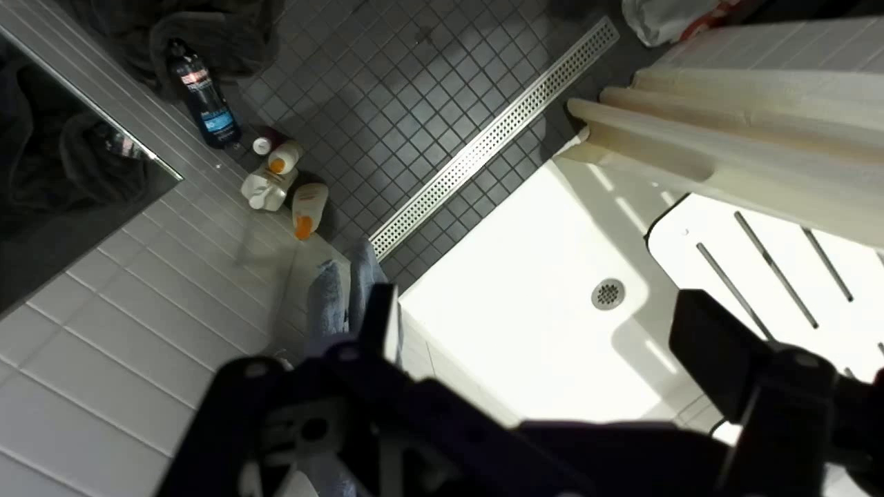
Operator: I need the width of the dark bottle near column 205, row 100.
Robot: A gripper closing on the dark bottle near column 205, row 100 needs an opening of about 0.075 meters.
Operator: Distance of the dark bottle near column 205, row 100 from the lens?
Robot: Along the camera's viewing axis, the dark bottle near column 205, row 100 is 1.039 meters out.
